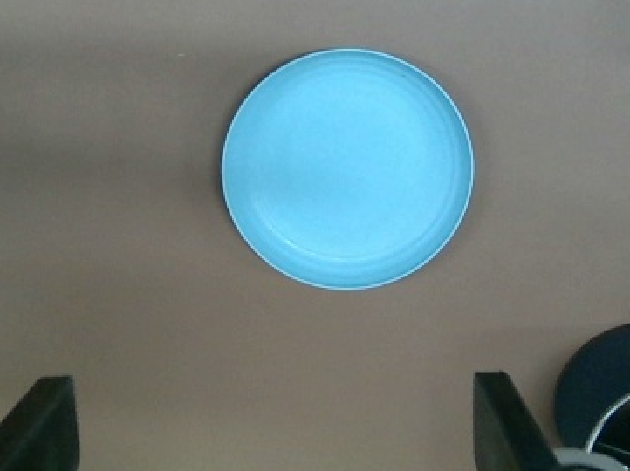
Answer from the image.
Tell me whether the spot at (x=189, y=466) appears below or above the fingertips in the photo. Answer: below
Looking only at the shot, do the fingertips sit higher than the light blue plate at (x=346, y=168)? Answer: no
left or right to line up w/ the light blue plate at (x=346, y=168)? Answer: right
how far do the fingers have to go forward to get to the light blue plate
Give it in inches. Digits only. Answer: 15.4
